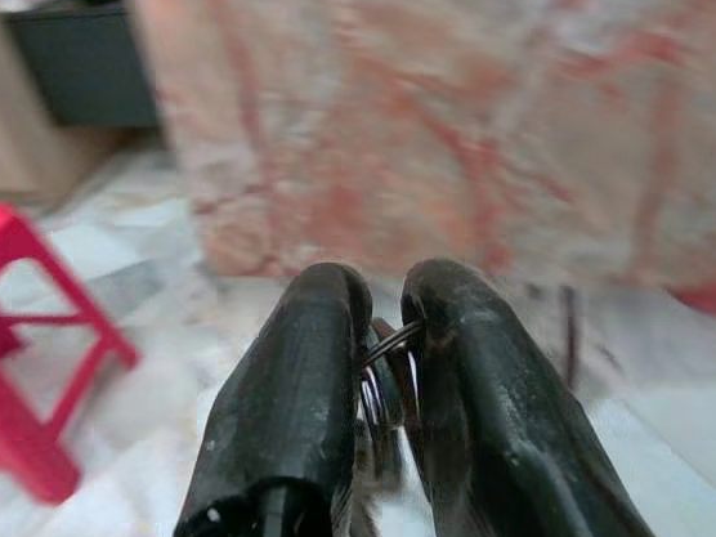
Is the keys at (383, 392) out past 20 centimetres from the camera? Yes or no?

no

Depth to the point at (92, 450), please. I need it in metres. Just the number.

0.925

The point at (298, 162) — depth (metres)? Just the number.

0.762

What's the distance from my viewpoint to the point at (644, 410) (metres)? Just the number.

0.918

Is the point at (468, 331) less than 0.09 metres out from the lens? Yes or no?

yes

